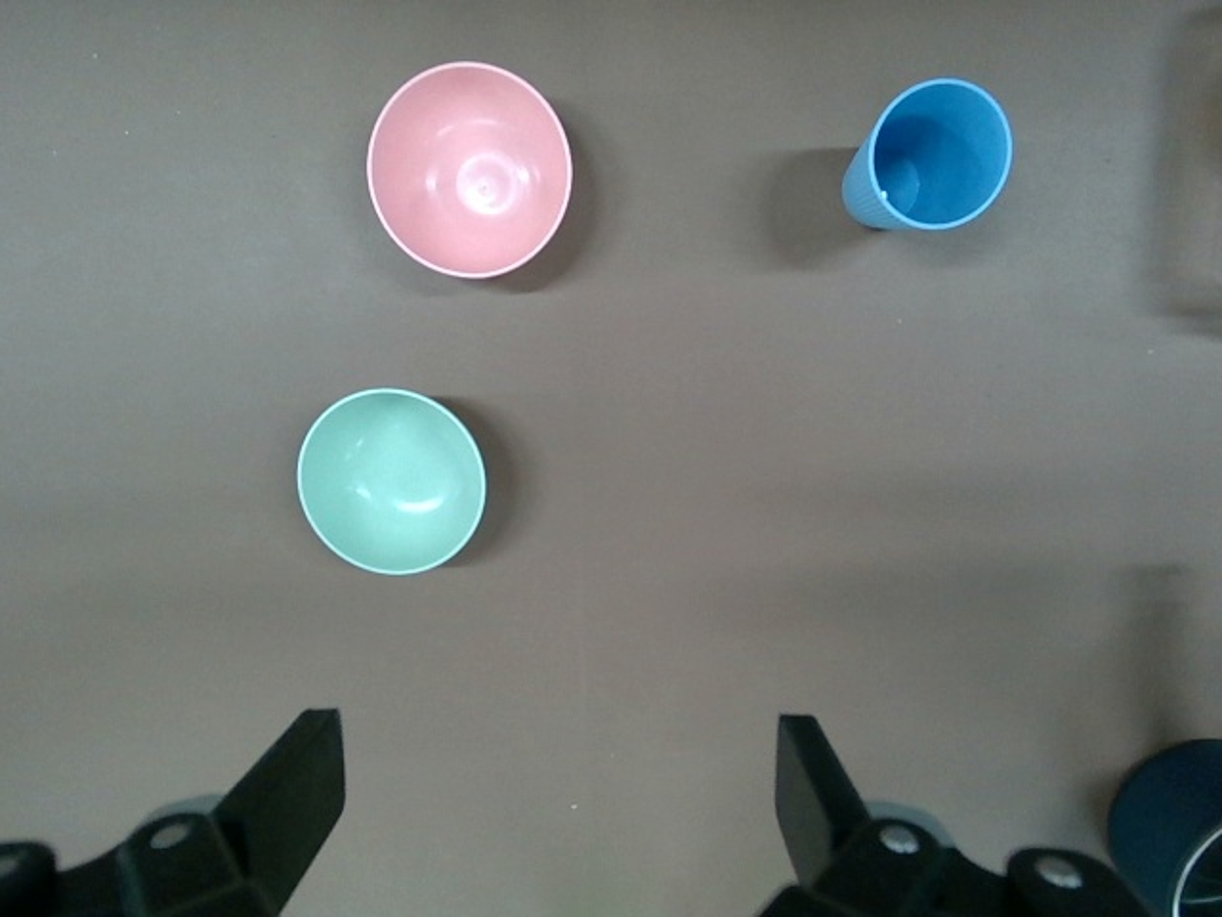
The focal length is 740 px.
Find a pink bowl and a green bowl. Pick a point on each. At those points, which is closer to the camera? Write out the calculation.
Pink bowl: pixel (468, 167), depth ~ 52.2 cm
Green bowl: pixel (392, 486), depth ~ 57.8 cm
Depths: 52.2 < 57.8
Answer: pink bowl
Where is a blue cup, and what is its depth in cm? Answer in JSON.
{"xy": [930, 167], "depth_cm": 50.5}
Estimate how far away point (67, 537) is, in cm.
59.6
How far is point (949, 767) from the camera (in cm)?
60.7
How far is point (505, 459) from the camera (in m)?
0.57
